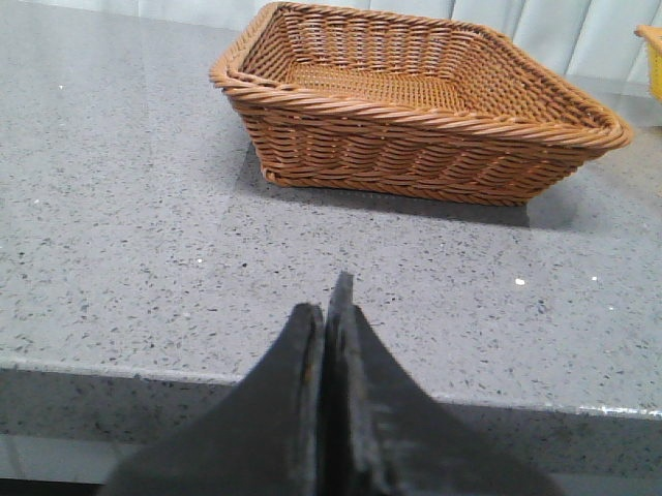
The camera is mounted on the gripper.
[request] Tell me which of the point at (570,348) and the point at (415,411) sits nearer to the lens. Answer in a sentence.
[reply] It's the point at (415,411).
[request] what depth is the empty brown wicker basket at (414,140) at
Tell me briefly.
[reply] About 27.4 cm.
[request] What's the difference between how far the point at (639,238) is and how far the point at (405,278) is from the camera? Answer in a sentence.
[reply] My estimate is 6.8 cm.
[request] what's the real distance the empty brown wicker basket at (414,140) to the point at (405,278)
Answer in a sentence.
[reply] They're about 7.7 cm apart.
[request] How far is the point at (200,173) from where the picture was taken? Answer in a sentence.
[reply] It's 31.7 cm away.
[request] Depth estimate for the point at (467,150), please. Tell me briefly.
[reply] Somewhere near 27.8 cm.
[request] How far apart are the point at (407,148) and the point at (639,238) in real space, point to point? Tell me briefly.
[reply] Roughly 16.0 cm in a straight line.
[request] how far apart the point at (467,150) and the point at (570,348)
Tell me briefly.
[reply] approx 11.5 cm
